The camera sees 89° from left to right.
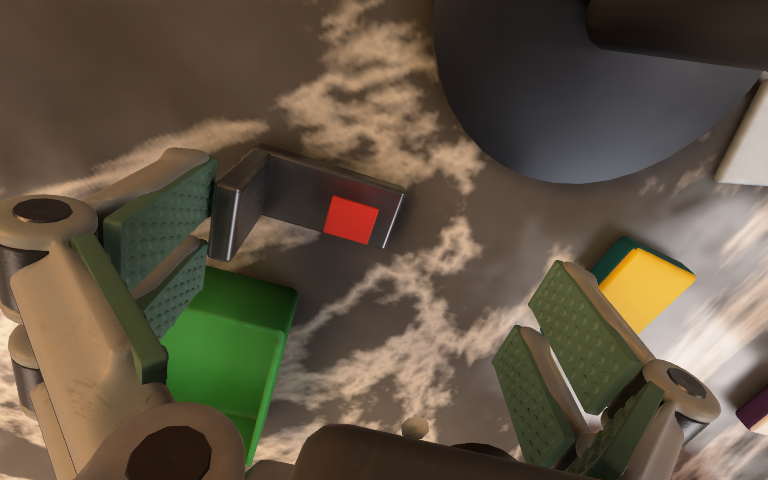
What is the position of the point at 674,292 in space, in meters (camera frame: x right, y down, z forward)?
(0.123, 0.022, 0.165)

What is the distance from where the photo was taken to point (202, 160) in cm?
11.0

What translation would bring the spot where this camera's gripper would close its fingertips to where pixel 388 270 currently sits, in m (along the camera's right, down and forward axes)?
(0.006, 0.002, 0.042)

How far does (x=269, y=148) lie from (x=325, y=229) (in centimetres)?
3.7

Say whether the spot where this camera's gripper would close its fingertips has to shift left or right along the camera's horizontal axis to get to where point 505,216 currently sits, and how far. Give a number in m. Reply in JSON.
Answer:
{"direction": "right", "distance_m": 0.055}

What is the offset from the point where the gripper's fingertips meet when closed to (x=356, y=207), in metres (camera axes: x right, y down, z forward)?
(-0.007, -0.024, 0.009)

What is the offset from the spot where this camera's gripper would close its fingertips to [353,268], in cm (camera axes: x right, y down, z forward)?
(-1.0, 0.2, 4.2)

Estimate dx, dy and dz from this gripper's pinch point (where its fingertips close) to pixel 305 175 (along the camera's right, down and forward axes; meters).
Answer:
(-0.026, -0.036, 0.012)

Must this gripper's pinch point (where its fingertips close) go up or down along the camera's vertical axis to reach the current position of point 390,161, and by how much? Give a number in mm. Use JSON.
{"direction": "up", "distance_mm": 42}

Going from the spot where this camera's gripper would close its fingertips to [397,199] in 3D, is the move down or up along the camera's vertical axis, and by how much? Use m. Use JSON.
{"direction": "up", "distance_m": 0.027}

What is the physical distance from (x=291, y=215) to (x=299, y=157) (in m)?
0.02

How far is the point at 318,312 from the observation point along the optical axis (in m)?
0.19

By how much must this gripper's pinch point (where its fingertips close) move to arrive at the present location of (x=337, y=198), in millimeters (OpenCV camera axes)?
(-14, -27, 7)

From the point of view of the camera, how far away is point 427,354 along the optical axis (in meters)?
0.20

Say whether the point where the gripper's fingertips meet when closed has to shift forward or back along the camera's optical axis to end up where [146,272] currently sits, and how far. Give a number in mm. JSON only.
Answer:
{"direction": "back", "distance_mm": 44}

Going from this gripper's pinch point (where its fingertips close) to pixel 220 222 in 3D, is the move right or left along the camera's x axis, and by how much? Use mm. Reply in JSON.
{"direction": "left", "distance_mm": 46}

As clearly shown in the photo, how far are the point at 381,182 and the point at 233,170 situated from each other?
55 mm

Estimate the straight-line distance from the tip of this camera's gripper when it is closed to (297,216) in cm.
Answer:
4.3

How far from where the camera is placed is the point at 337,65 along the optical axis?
0.14 m

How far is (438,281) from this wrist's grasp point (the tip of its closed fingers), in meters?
0.05
